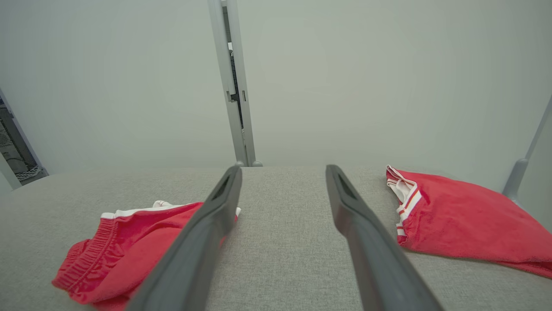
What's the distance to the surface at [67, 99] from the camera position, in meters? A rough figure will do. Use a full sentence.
In camera coordinates, the surface at [67, 99] has a depth of 0.80 metres.
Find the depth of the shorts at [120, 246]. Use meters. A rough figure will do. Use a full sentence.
The distance from the camera to the shorts at [120, 246] is 0.23 metres.
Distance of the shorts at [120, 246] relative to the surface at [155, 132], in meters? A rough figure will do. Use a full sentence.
A straight line from the surface at [155, 132] to the shorts at [120, 246] would be 0.68 metres long.
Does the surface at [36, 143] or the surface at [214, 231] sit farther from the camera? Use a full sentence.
Of the surface at [36, 143] and the surface at [214, 231], the one with the larger depth is the surface at [36, 143].
